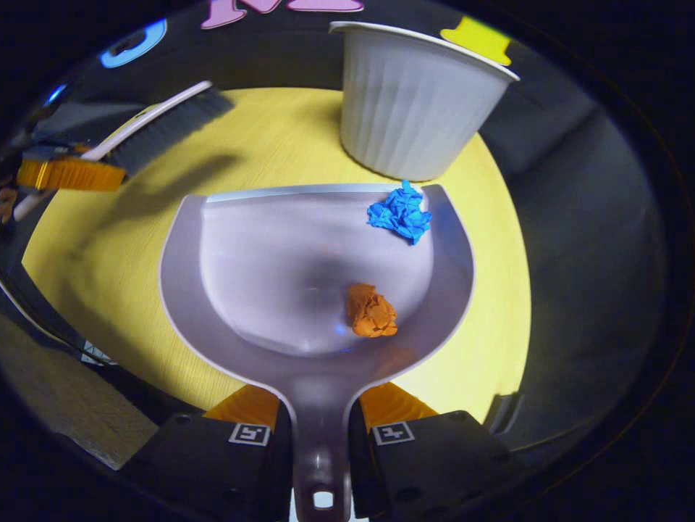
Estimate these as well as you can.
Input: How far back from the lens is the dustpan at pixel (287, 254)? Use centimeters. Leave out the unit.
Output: 18.3
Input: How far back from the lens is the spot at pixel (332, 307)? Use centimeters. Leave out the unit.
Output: 17.2
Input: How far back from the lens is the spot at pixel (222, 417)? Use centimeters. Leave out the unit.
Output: 6.7
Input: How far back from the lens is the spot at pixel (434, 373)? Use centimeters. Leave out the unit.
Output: 19.5
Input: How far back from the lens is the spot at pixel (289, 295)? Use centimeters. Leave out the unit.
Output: 17.2
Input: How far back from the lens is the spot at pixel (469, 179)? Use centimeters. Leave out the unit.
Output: 31.5
